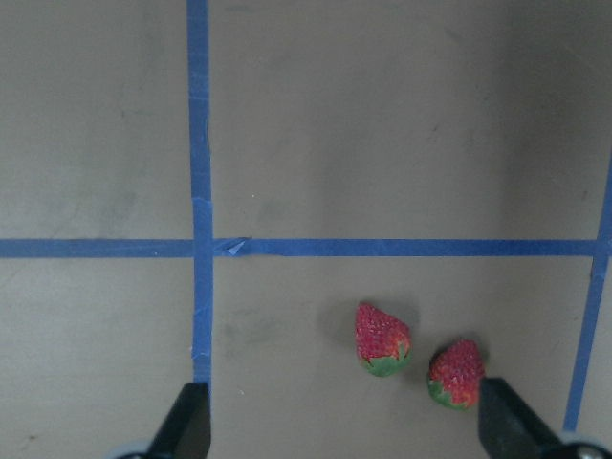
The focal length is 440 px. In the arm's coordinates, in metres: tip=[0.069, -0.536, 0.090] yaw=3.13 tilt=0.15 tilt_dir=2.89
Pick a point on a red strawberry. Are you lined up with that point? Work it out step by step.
Red strawberry: pixel (381, 335)
Where the gripper would land: (308, 313)
Error right in the picture: about 0.034 m
Error up in the picture: about -0.007 m
Picture right, in the arm's axes = (cos(yaw), sin(yaw)) = (cos(3.13), sin(3.13)) = (-1.000, 0.012)
Picture up, in the arm's axes = (-sin(yaw), cos(yaw)) = (-0.012, -1.000)
Move = error right * picture right + error up * picture up = 0.034 * (-1.000, 0.012) + (-0.007) * (-0.012, -1.000) = (-0.034, 0.007) m
Target = tip + move = (0.069, -0.536) + (-0.034, 0.007) = (0.035, -0.529) m
Length of the move = sqrt((-0.034)^2 + 0.007^2) = 0.035 m
Lined up (within 0.02 m)? 0.035 >= 0.02, so no
